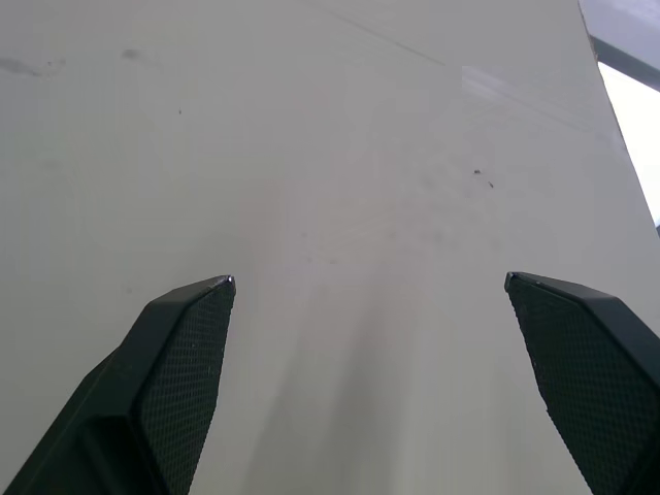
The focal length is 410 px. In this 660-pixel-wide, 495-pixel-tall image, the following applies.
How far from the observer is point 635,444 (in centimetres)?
6.0

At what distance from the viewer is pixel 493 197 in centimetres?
24.0

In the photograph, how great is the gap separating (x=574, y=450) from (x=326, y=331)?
0.097 m

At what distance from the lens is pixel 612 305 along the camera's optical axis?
0.072m

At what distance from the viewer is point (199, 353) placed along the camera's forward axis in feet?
0.253

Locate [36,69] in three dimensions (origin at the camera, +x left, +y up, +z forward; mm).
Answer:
(144, 86, 194)

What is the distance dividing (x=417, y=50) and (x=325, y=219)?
0.666ft

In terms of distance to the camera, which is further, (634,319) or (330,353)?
(330,353)

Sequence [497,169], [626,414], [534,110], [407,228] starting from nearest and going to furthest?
[626,414]
[407,228]
[497,169]
[534,110]

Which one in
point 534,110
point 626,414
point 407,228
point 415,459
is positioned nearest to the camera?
point 626,414

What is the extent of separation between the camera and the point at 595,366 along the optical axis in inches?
2.71

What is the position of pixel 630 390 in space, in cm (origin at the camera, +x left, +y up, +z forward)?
(-4.5, -2.2, 6.1)

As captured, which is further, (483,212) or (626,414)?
(483,212)

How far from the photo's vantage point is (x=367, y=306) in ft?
0.564

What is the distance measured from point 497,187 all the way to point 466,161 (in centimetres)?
2.5

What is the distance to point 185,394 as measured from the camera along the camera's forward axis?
70mm

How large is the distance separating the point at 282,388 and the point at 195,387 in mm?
70

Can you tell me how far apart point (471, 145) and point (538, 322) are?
200 millimetres

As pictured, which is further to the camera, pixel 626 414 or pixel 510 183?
pixel 510 183

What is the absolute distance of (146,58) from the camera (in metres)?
0.223

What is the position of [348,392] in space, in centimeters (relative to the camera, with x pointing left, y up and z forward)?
(-0.6, -5.3, 14.7)

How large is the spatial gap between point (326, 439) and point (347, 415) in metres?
0.012

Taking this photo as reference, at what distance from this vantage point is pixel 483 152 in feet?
0.867
